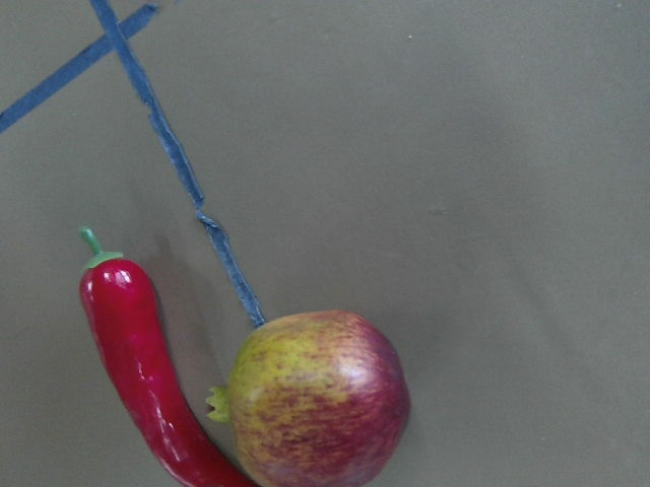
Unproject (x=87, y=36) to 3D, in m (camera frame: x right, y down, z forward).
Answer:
(-0.134, -0.116, 0.264)

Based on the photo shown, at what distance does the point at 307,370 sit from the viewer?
0.583 ft

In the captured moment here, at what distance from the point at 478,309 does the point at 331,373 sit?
0.089 metres

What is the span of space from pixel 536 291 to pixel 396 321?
0.067 meters

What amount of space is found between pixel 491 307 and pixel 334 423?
9.8 centimetres

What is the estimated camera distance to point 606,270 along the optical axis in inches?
8.37

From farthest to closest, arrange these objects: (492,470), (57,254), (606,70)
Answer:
(57,254) → (492,470) → (606,70)

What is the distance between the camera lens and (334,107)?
0.235 meters

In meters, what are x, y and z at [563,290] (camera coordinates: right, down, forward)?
(0.110, 0.023, 0.217)

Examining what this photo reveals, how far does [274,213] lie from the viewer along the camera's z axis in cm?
24.6

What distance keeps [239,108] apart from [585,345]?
0.675 ft

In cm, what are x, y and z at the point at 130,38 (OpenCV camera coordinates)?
(-10.8, -11.2, 25.8)

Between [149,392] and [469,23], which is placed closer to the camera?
[469,23]

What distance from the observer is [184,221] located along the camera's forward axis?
258 millimetres

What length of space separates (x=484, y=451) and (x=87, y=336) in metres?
0.229

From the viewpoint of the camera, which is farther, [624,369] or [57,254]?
[57,254]

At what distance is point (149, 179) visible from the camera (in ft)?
0.857

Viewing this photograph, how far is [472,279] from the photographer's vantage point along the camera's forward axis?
0.226 meters

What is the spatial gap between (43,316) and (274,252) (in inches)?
6.08

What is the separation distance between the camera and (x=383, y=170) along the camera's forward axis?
232 millimetres

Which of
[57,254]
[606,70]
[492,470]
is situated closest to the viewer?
[606,70]

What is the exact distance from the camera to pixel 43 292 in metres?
0.283

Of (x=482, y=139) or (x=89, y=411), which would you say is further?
(x=89, y=411)
